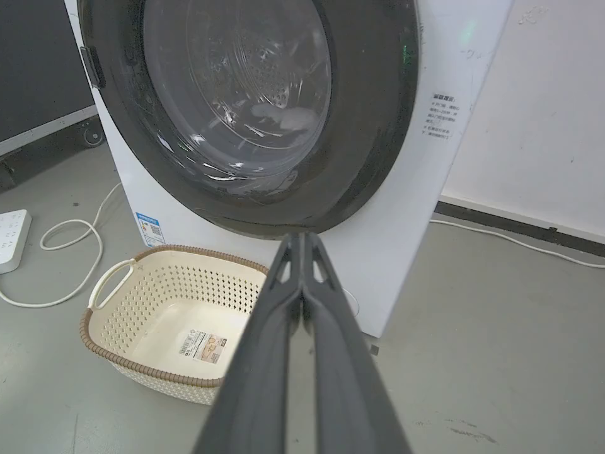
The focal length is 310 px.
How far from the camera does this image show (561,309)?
732mm

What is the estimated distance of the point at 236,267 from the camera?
0.607 m

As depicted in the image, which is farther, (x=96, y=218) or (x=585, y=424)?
(x=96, y=218)

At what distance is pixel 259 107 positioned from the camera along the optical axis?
0.461 metres

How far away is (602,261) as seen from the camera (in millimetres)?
855

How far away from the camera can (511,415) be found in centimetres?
54.9

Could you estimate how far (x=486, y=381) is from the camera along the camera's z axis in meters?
0.595

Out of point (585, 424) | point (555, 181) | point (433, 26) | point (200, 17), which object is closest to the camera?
point (433, 26)

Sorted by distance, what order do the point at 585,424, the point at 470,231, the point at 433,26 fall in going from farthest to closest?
1. the point at 470,231
2. the point at 585,424
3. the point at 433,26

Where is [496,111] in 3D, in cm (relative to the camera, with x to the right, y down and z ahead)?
(49.2, -29.3, 78.3)

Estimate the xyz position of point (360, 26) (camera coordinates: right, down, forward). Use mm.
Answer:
(55, -192, 291)

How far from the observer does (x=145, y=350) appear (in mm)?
592

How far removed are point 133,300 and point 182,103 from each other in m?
0.380

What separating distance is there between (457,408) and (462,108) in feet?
1.701

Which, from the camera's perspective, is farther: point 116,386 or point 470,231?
point 470,231

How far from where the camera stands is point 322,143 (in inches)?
14.97

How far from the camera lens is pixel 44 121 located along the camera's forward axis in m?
0.996

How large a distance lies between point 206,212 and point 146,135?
0.524ft

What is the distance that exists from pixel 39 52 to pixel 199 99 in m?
0.854

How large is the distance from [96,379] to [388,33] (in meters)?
0.704

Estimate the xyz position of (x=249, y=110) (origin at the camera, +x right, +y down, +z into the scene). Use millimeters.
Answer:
(-83, -180, 470)

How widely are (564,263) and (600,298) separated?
0.400ft
